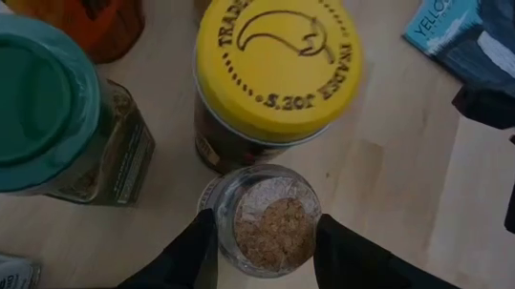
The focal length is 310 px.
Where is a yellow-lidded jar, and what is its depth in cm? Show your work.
Location: (277, 66)
Endpoints: (196, 72), (361, 72)
Span in pixels = 361 - 196 = 165 px
Physical span ~ 4.6 cm
Depth = focal length * physical span / span in pixels = 310 * 4.6 / 165 = 8.6 cm
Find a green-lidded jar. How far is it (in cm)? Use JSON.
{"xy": [15, 100], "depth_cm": 7.7}
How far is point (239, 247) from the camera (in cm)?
9.5
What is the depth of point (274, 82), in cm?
8.2
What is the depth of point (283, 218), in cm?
9.9
